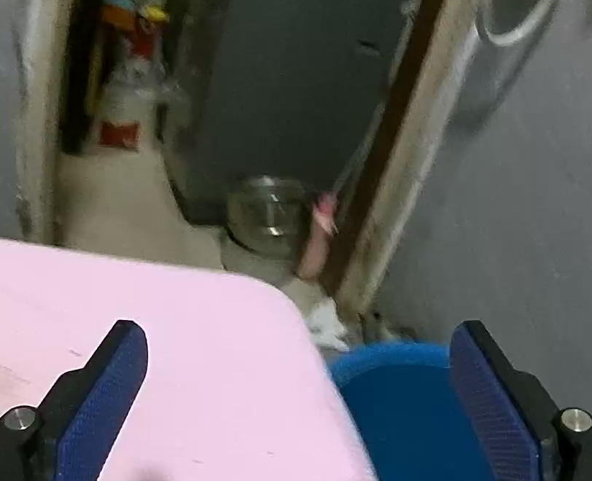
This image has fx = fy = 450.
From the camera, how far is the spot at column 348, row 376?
Maybe 391 millimetres.

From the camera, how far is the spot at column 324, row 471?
Maybe 208 millimetres.

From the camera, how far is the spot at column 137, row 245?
Maybe 1117 millimetres.

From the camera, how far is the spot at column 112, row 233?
Maybe 1130 millimetres.

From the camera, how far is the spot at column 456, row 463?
Maybe 441 millimetres.

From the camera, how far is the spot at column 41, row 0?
Maybe 502 millimetres.

